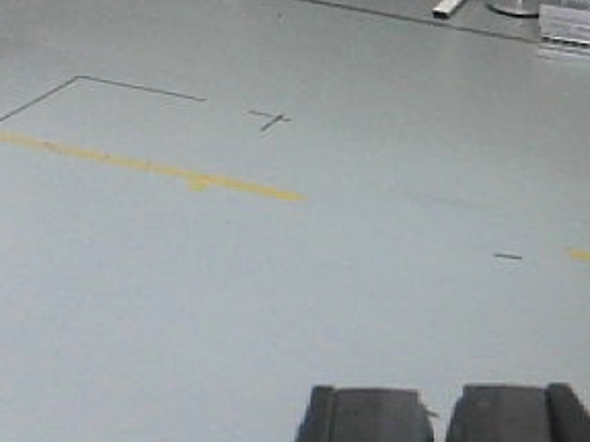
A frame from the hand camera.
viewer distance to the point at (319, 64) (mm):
3370
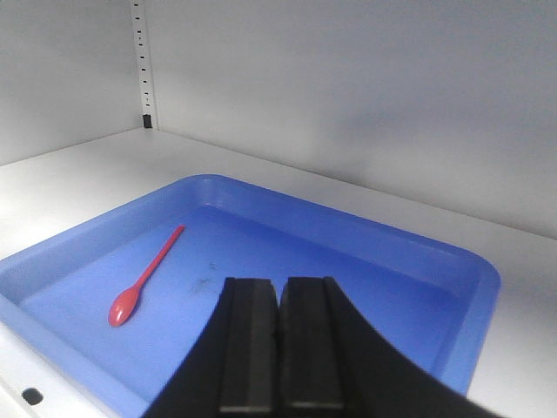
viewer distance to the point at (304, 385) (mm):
75
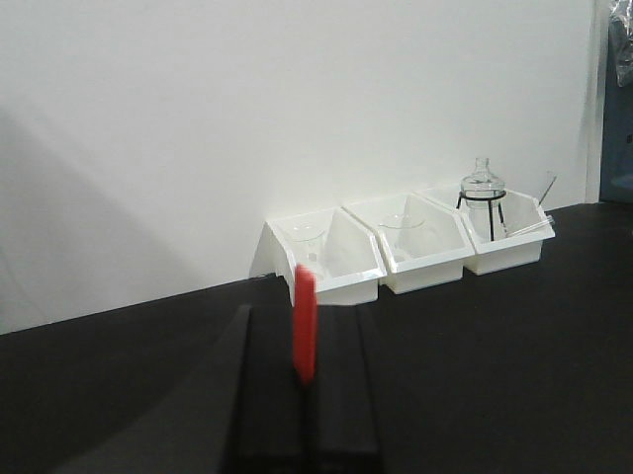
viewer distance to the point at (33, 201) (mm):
830
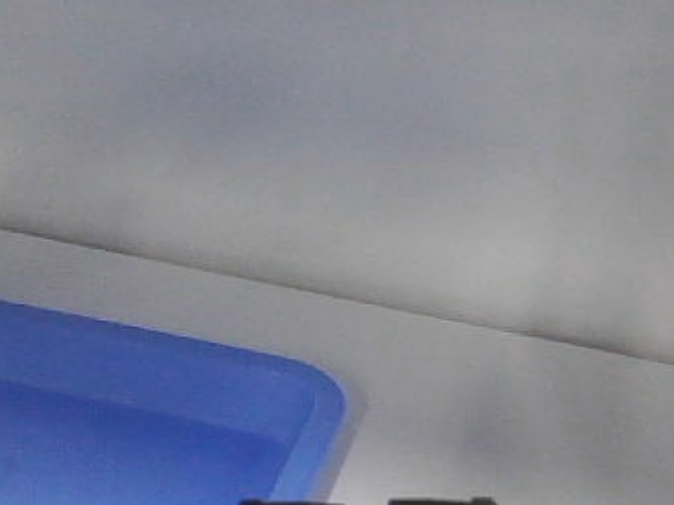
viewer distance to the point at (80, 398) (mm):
466
